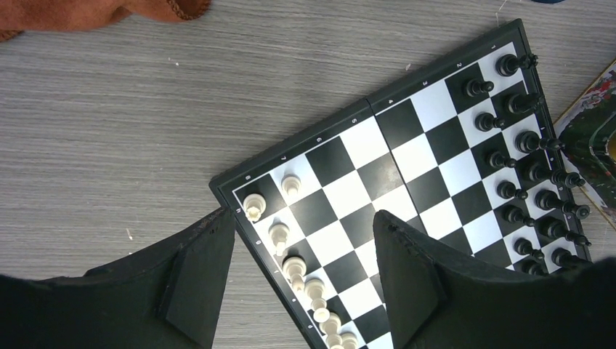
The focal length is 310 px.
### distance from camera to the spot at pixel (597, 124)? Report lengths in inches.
I'd estimate 9.9 inches.

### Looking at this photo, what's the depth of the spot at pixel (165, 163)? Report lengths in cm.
Approximately 25.3 centimetres.

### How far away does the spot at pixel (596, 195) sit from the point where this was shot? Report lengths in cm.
About 30.2 centimetres from the camera.

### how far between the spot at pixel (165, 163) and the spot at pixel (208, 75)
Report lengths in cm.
I get 7.9 centimetres.

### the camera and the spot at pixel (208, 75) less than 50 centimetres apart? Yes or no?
yes

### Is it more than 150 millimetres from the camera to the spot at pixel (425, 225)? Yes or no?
yes

